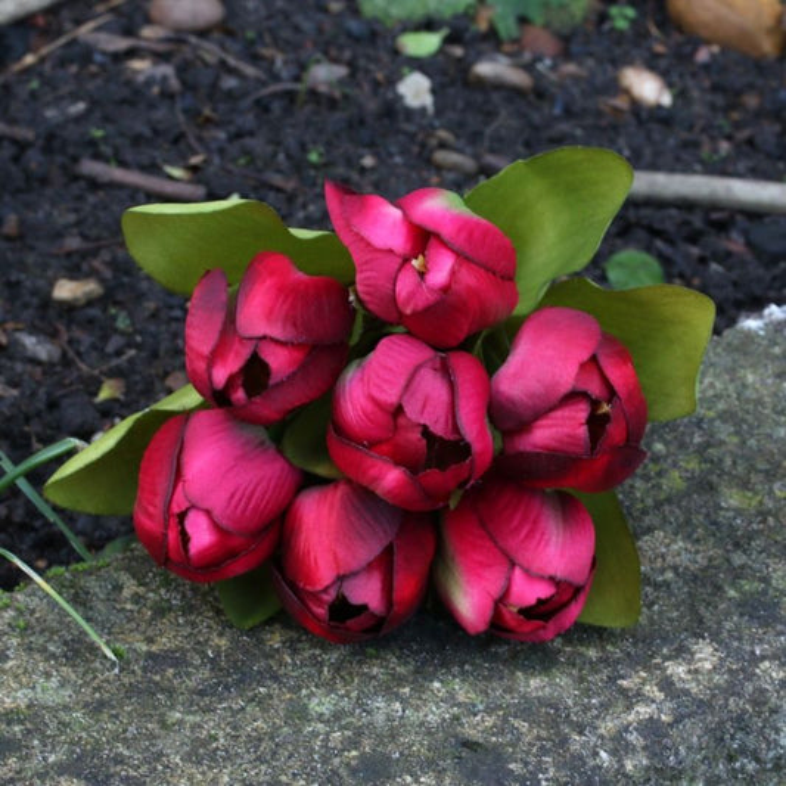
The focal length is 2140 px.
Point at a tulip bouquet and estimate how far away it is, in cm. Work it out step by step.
Location: (400, 407)
Edges: (52, 478), (701, 354)
Size in pixels = √((701 - 52)² + (478 - 354)²) = 661 px
True size ≈ 18.8 cm
Depth = focal length · true size / size in pixels = 2140 · 18.8 / 661 = 60.9 cm
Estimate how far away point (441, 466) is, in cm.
58.7
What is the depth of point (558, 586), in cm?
60.6
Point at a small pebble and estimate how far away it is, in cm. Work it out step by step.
Location: (502, 75)
Edges: (469, 70), (534, 83)
Size in pixels = √((534 - 469)² + (83 - 70)²) = 66 px
True size ≈ 3.3 cm
Depth = focal length · true size / size in pixels = 2140 · 3.3 / 66 = 107.0 cm
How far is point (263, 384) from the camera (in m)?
0.60
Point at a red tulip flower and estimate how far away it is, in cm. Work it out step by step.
Location: (426, 261)
Edges: (325, 195), (509, 313)
Size in pixels = √((509 - 325)² + (313 - 195)²) = 219 px
True size ≈ 6.1 cm
Depth = focal length · true size / size in pixels = 2140 · 6.1 / 219 = 59.6 cm
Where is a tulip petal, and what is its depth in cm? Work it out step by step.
Location: (158, 487)
Edges: (151, 555), (170, 418)
Size in pixels = √((170 - 151)² + (555 - 418)²) = 138 px
True size ≈ 3.9 cm
Depth = focal length · true size / size in pixels = 2140 · 3.9 / 138 = 60.5 cm
